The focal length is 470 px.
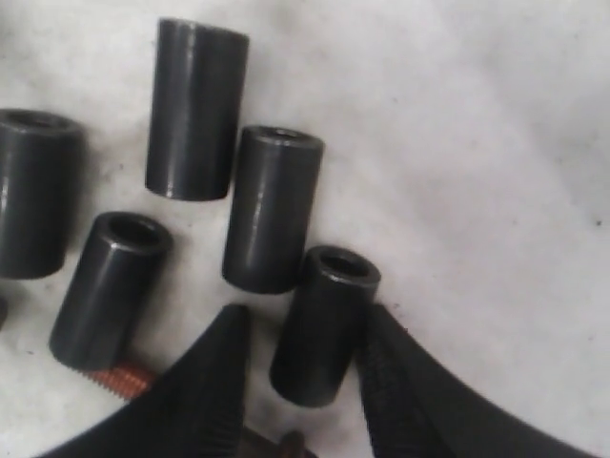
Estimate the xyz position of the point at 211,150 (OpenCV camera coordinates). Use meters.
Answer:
(-0.019, -0.012, 0.094)

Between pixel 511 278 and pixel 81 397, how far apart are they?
11.7 cm

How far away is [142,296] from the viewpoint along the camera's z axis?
10.8 cm

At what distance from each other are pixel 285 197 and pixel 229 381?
37 mm

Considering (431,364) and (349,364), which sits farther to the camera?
(349,364)

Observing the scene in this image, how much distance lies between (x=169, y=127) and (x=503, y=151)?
7.3 cm

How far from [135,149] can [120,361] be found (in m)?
0.05

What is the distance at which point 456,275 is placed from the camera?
116 mm

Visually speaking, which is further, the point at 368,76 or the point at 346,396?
the point at 346,396

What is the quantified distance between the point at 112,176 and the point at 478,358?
4.03 inches

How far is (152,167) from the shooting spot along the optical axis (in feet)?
0.31

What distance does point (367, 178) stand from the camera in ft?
0.36

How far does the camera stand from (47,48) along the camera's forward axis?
0.10 m

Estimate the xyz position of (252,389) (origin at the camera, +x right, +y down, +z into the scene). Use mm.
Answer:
(-15, 49, 126)

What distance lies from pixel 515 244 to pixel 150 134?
8.7 centimetres

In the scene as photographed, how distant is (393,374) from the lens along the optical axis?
3.43 inches

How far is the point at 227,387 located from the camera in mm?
88

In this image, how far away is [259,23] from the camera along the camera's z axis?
100 millimetres

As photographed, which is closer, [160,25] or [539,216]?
[160,25]

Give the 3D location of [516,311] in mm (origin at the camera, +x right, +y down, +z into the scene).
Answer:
(53, 26, 118)

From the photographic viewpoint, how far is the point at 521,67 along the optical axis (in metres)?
0.10
